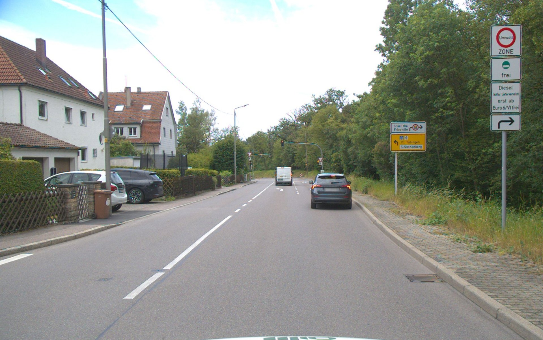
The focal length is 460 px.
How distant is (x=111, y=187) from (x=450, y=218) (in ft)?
37.0

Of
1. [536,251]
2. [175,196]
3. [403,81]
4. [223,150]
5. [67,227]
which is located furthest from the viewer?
[223,150]

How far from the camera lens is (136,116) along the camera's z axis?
60.9 meters

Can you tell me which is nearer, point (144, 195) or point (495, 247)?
point (495, 247)

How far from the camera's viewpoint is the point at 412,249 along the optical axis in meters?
8.96

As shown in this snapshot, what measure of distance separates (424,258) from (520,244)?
1.62 metres

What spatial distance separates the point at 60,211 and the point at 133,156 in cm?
4073

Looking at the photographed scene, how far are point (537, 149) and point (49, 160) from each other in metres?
21.5

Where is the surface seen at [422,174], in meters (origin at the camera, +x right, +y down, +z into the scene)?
(9.72, 0.46, 30.35)

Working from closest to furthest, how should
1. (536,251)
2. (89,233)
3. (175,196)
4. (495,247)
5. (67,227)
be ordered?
(536,251), (495,247), (89,233), (67,227), (175,196)

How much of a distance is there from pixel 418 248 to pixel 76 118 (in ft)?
109

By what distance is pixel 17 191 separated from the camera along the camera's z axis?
1227 centimetres

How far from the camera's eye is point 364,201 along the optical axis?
2287 cm

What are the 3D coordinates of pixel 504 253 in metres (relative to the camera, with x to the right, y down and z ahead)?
(3.99, 1.43, 7.97)

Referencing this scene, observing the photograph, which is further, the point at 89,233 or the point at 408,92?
the point at 408,92

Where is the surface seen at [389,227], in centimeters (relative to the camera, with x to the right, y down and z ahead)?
(312, 157, 1257)

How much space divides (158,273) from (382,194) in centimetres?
1893

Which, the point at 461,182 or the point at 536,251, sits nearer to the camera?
the point at 536,251

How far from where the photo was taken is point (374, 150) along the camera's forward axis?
145 ft

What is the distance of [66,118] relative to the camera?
3422cm

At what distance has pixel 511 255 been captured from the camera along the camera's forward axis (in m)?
8.01

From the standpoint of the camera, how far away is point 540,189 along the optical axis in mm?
19138

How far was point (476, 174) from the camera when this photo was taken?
24.2 m
